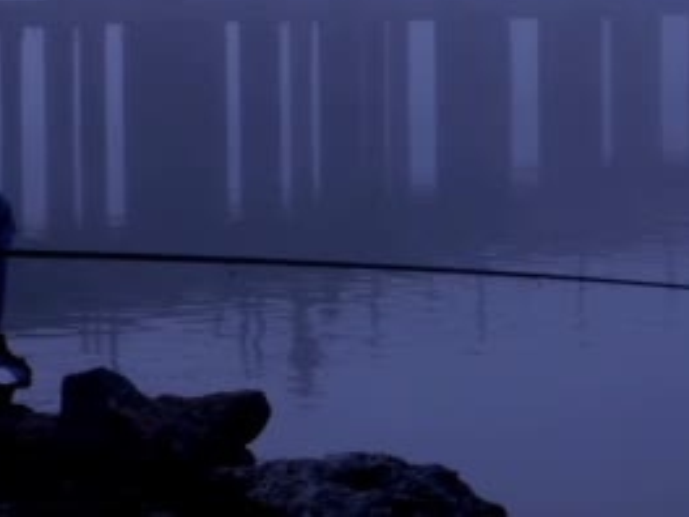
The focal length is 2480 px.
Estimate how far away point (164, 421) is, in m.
4.168
